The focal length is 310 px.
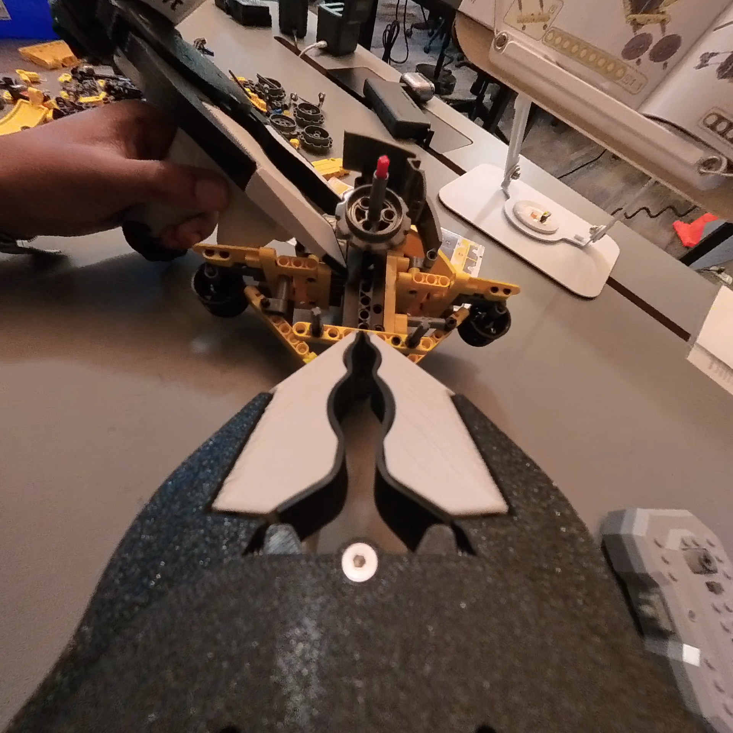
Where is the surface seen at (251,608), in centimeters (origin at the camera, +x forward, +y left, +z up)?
(4.7, 1.7, -3.7)

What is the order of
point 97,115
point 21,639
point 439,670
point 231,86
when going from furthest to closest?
1. point 231,86
2. point 97,115
3. point 21,639
4. point 439,670

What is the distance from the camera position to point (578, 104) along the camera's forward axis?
24.5 centimetres

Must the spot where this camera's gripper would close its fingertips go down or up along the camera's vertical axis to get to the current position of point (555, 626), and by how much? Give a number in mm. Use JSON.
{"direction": "down", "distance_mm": 52}

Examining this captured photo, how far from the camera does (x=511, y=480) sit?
70 millimetres

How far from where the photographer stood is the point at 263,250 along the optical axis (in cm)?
16.9

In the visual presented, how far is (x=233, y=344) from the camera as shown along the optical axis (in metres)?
0.22

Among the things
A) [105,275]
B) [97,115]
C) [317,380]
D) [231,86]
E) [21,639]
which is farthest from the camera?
[105,275]

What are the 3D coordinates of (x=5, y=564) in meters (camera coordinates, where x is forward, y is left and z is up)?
(0.140, 0.164, -0.090)

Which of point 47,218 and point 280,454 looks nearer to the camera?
point 280,454

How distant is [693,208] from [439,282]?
153.92 inches

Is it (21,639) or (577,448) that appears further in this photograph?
(577,448)

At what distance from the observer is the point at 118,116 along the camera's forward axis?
16.8cm

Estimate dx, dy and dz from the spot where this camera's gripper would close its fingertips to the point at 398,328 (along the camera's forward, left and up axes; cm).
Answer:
(2.0, -1.8, 0.7)

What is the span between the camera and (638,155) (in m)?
0.24

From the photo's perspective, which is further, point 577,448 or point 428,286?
point 577,448

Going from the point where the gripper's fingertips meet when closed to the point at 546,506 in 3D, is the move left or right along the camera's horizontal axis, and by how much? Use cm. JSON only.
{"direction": "right", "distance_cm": 3.8}

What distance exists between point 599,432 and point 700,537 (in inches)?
3.32

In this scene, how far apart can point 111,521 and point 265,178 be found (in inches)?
7.45

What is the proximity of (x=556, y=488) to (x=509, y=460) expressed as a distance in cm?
1.1

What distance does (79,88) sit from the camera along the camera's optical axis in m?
0.31

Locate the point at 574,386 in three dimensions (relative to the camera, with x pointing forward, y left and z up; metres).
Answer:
(0.275, -0.186, -0.018)

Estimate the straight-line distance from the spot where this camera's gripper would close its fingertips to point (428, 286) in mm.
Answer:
59

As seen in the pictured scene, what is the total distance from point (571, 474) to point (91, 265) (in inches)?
15.28

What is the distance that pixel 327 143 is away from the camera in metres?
0.37

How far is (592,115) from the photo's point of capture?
0.24 m

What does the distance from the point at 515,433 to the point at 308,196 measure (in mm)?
235
